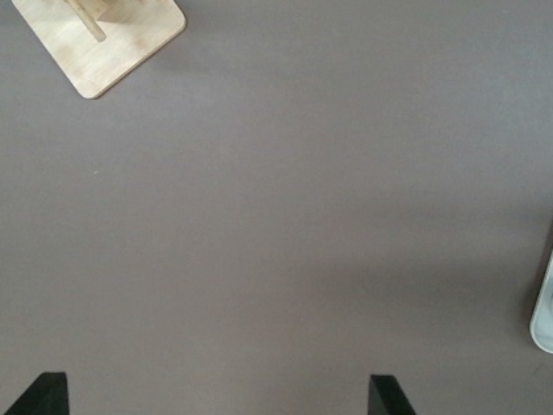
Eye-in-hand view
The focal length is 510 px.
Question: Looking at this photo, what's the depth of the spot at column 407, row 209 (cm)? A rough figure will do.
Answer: Close to 65 centimetres.

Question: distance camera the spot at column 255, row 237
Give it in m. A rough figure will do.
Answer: Somewhere near 0.65 metres.

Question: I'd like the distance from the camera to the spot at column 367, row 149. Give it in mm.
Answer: Maybe 636 millimetres.

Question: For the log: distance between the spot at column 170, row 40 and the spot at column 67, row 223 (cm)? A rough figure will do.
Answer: Estimated: 27 centimetres.

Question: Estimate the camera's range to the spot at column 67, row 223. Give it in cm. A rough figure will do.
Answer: The spot at column 67, row 223 sits about 65 centimetres away.

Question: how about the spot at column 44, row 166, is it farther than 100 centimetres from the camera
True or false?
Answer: False.

